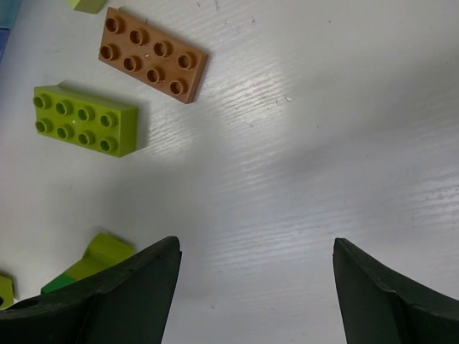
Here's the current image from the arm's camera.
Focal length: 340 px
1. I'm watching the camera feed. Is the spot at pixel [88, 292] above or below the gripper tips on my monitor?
below
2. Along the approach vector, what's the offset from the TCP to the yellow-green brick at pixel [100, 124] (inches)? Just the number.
3.6
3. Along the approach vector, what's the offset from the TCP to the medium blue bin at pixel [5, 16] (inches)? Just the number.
5.9
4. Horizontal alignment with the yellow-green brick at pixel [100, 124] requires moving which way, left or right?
left
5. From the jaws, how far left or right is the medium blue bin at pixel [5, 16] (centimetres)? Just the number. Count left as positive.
16.6
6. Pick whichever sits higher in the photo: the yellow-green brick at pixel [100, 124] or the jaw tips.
the yellow-green brick at pixel [100, 124]
